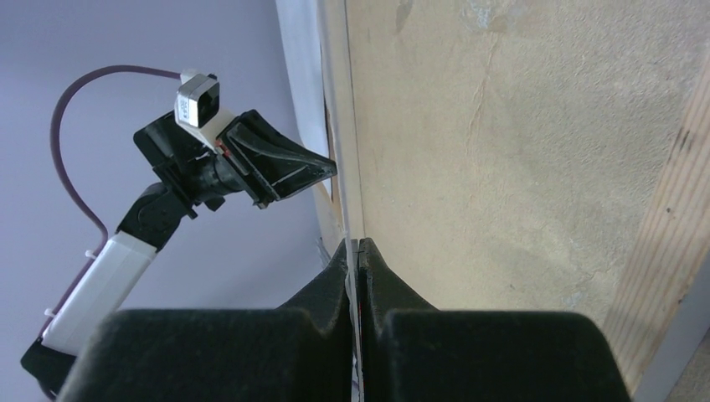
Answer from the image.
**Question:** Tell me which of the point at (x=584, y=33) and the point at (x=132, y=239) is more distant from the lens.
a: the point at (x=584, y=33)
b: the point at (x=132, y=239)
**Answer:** b

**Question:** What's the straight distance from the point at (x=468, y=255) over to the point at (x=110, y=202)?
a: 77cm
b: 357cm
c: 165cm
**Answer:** a

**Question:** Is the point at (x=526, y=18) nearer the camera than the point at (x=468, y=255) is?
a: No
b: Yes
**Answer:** b

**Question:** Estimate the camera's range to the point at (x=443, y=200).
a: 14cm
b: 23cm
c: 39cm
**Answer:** b

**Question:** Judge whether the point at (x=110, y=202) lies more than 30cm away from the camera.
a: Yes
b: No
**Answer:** a

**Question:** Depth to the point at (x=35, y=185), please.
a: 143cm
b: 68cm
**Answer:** b

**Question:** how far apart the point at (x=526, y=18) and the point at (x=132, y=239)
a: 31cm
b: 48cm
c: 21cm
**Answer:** b

